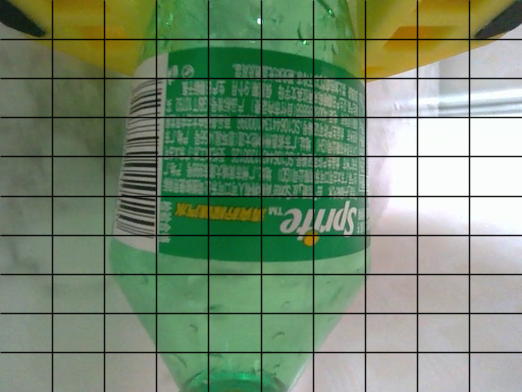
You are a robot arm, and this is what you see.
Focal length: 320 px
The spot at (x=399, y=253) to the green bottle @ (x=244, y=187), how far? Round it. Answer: 24 centimetres
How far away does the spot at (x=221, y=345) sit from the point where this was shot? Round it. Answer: 6 centimetres
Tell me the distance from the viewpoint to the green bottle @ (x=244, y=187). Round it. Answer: 6 centimetres
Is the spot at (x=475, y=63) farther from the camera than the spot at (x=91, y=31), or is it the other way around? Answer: the spot at (x=475, y=63)
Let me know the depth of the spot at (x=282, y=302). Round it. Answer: 6 centimetres
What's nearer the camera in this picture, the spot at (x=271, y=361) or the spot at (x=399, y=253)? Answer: the spot at (x=271, y=361)
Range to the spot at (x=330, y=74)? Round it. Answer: 6 centimetres
